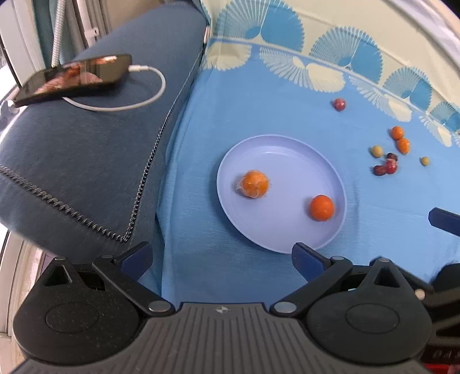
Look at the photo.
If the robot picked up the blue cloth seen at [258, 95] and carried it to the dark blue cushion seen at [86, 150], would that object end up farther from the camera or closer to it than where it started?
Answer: Closer
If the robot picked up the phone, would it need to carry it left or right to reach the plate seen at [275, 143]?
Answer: Right
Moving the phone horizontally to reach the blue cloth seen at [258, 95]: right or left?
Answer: Right
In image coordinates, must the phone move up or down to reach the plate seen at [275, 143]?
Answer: Down
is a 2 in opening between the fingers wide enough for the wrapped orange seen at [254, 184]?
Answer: Yes
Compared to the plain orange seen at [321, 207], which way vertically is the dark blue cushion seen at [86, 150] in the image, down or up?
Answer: Up
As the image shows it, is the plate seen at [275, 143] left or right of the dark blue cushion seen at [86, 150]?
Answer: Right
